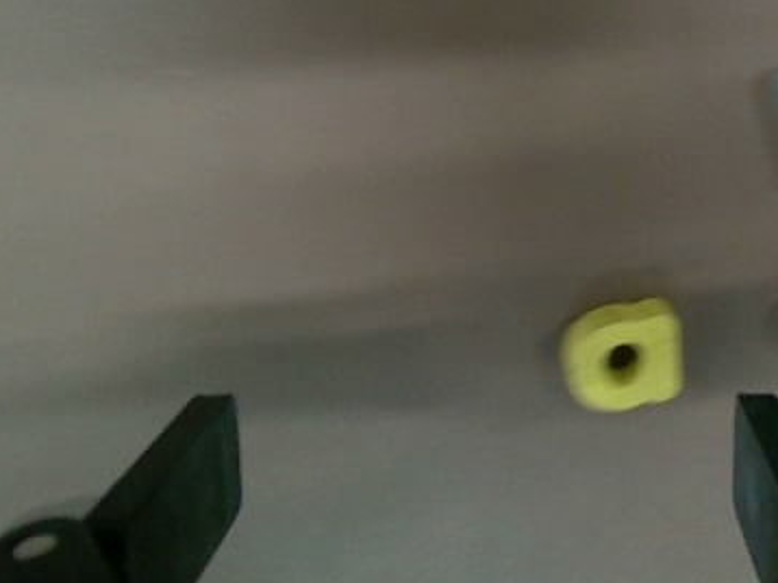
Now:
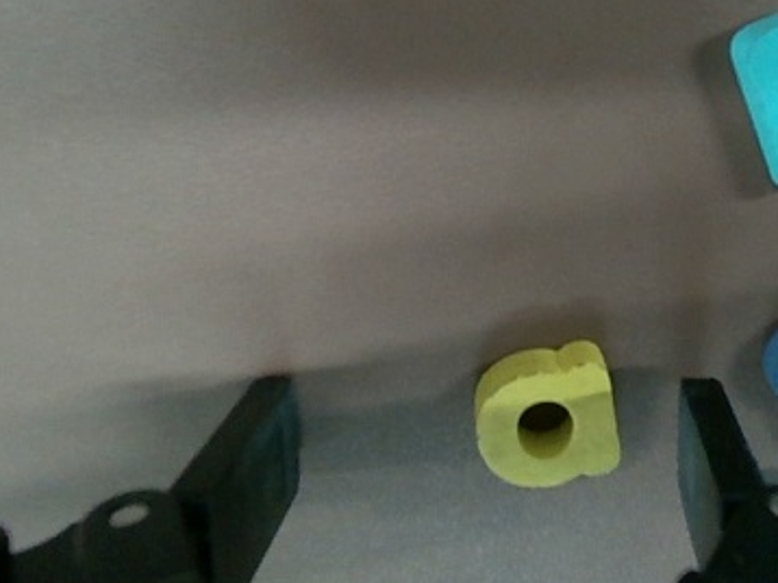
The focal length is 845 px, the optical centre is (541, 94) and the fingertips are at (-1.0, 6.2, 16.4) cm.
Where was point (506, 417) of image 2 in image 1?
[592, 356]
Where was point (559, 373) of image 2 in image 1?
[635, 322]
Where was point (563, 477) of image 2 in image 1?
[635, 402]
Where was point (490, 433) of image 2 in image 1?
[579, 369]
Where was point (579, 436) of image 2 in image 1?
[650, 371]
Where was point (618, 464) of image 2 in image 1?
[680, 391]
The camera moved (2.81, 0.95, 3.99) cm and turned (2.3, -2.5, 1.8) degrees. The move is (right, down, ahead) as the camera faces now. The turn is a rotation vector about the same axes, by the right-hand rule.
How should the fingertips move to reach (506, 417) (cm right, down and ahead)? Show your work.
Same point in image 1: (592, 356)
Lens distortion: small
With the camera's turn undone = (592, 356) rotated by (-2.3, 2.5, -1.8) degrees = (639, 392)
Parallax in x = 639 − 506 = 133 px
Pixels from centre = 639 − 541 = 98 px
Depth = (focal length × move right − pixels from centre × move ahead) / parallax = (845 × 2.81 − 98 × 3.99) / 133 = (2374.45 − 391.02) / 133 = 1983.43 / 133 = 14.9 cm
Right of the camera = (x − centre x) × depth / focal length = (506 − 541) × 14.9 / 845 = -0.6 cm
Down from the camera = (y − centre y) × depth / focal length = (417 − 94) × 14.9 / 845 = 5.7 cm
From the fingertips = (right, down, depth) − fingertips = (-0.6, 5.7, 14.9) − (-1.0, 6.2, 16.4) = (0.4, -0.5, -1.5) cm
Would the fingertips close on that exact spot? yes
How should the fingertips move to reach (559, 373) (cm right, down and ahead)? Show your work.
Same point in image 1: (635, 322)
Lens distortion: small
With the camera's turn undone = (635, 322) rotated by (-2.3, 2.5, -1.8) degrees = (682, 357)
Parallax in x = 682 − 559 = 123 px
Pixels from centre = 682 − 541 = 141 px
Depth = (focal length × move right − pixels from centre × move ahead) / parallax = (845 × 2.81 − 141 × 3.99) / 123 = (2374.45 − 562.59) / 123 = 1811.86 / 123 = 14.7 cm
Right of the camera = (x − centre x) × depth / focal length = (559 − 541) × 14.7 / 845 = 0.3 cm
Down from the camera = (y − centre y) × depth / focal length = (373 − 94) × 14.7 / 845 = 4.9 cm
From the fingertips = (right, down, depth) − fingertips = (0.3, 4.9, 14.7) − (-1.0, 6.2, 16.4) = (1.3, -1.3, -1.7) cm
Would the fingertips close on that exact spot? maybe
